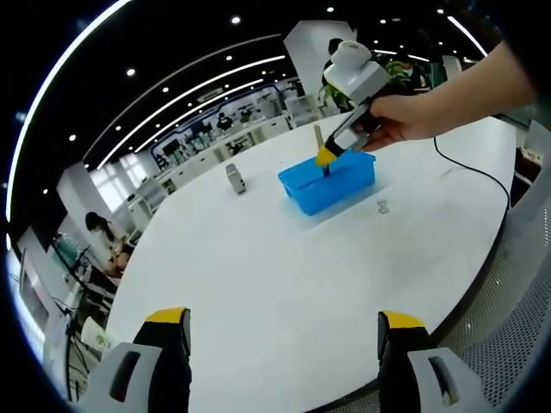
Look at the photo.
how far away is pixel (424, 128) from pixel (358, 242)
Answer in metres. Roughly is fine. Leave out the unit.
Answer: 0.18
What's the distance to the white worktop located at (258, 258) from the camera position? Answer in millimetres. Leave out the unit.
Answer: 274
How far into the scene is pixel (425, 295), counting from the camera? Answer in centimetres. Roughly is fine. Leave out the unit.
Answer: 14
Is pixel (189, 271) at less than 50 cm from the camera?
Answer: Yes.
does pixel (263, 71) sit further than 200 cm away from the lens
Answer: Yes.
